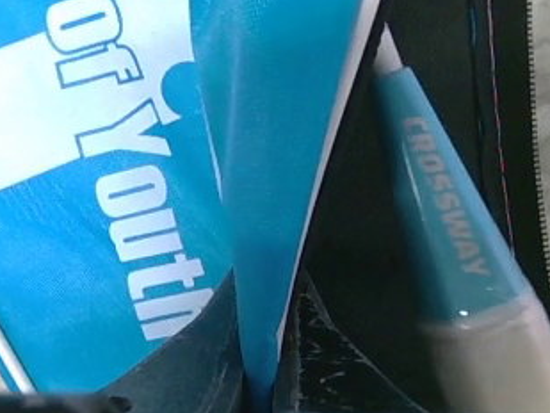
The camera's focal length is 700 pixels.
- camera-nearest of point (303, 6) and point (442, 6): point (303, 6)
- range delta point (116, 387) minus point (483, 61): -10.3 cm
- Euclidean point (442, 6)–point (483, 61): 1.9 cm
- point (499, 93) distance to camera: 19.0 cm
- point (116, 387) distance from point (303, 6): 6.5 cm
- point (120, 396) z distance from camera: 8.1 cm
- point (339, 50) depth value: 11.1 cm
